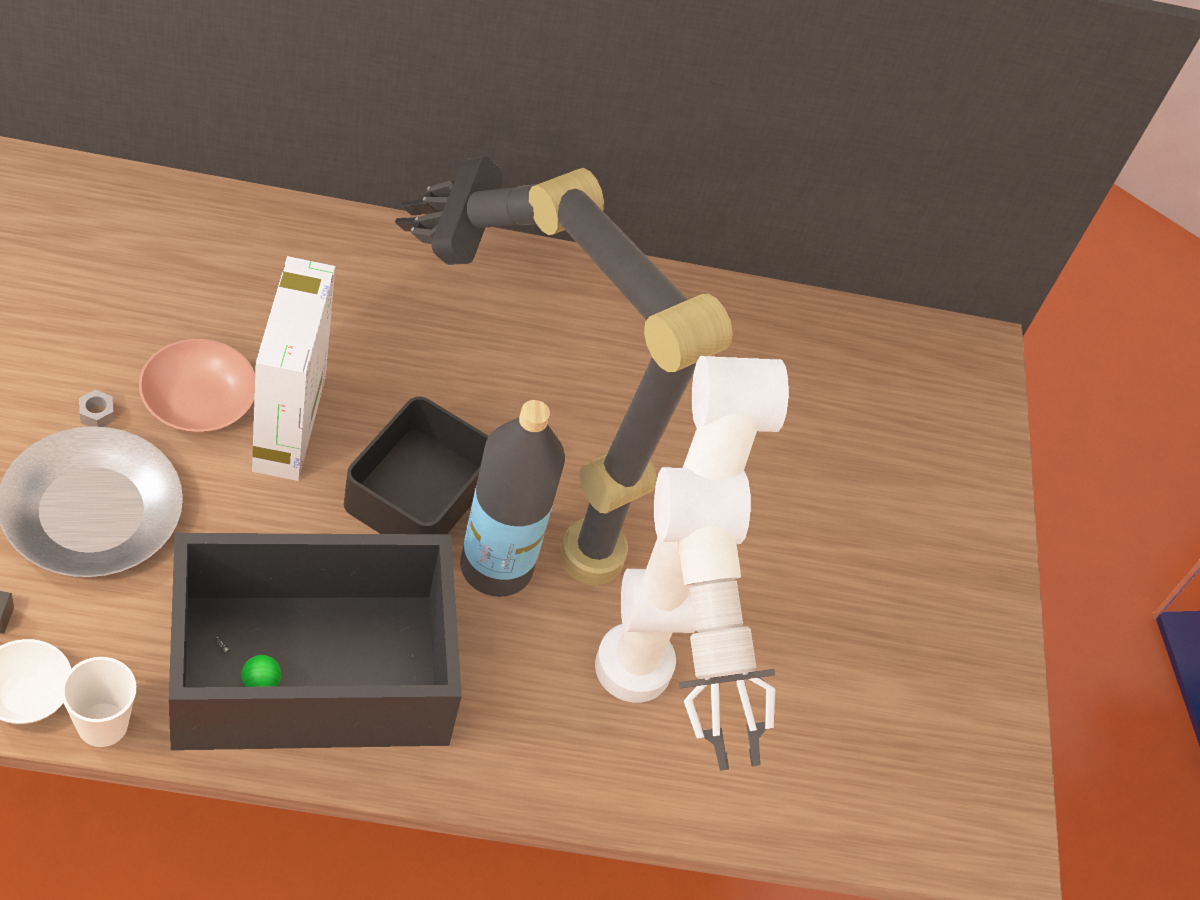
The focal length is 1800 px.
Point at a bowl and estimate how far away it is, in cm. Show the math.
Pixel: (30, 680)
Edges: (35, 640), (35, 721)
Size in the image = 721 - 640 = 81 px
True size ≈ 8.7 cm
Depth = focal length × true size / size in the image = 1800 × 8.7 / 81 = 193.3 cm
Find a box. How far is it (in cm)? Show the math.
Pixel: (292, 368)
Edges: (269, 474), (313, 262)
Size in the image = √((313 - 269)² + (474 - 262)²) = 217 px
True size ≈ 26.1 cm
Depth = focal length × true size / size in the image = 1800 × 26.1 / 217 = 216.5 cm
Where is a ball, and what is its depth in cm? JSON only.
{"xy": [261, 672], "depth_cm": 195.2}
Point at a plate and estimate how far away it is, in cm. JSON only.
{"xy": [90, 501], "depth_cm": 208.1}
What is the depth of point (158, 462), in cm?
210.8
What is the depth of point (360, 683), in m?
2.011
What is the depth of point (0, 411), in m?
2.133
